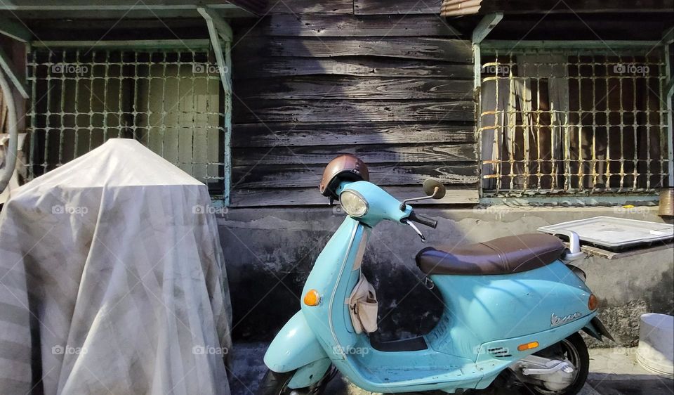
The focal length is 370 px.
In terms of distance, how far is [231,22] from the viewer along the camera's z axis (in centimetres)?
373

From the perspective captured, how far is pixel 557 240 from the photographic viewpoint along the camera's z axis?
94.0 inches

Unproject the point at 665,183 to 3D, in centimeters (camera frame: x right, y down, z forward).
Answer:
(341, -15, 389)

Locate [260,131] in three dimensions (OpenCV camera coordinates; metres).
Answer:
(-0.78, -0.66, 3.78)

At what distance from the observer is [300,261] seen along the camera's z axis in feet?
12.0

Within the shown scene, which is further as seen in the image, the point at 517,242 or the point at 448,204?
the point at 448,204

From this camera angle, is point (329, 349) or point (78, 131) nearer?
point (329, 349)

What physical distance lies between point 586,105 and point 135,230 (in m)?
4.40

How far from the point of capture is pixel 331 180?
7.50ft

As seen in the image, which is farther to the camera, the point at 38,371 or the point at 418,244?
the point at 418,244

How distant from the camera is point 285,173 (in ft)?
12.4

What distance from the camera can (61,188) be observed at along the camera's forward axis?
7.32 ft

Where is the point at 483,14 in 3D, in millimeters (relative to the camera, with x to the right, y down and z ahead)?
(1310, -1636, 3348)

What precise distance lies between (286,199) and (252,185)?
38 centimetres

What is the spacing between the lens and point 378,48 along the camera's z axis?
12.4 feet

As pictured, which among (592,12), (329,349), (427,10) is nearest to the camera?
(329,349)

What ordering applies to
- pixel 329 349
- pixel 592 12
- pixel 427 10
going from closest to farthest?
pixel 329 349 → pixel 592 12 → pixel 427 10

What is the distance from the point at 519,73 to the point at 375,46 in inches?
60.0

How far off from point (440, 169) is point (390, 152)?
532 mm

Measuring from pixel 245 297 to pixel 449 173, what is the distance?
7.79 ft

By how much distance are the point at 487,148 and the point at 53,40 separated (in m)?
4.59

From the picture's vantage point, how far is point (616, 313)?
142 inches

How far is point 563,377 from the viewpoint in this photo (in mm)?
2391
